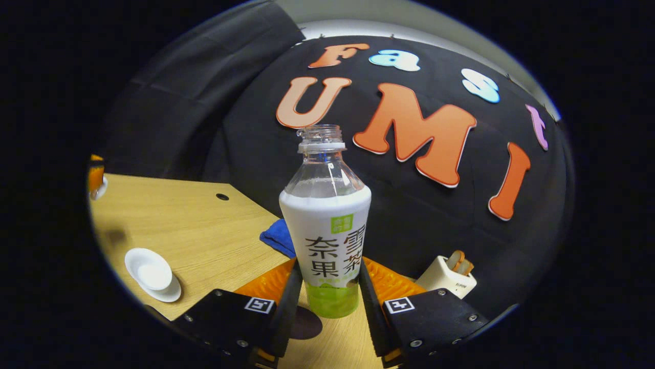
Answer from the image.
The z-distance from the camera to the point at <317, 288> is 106 mm.
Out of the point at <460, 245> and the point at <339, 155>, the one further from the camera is the point at <460, 245>.
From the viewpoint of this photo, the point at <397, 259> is 443 mm away.
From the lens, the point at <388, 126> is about 445 mm away.
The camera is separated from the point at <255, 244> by 377 mm.
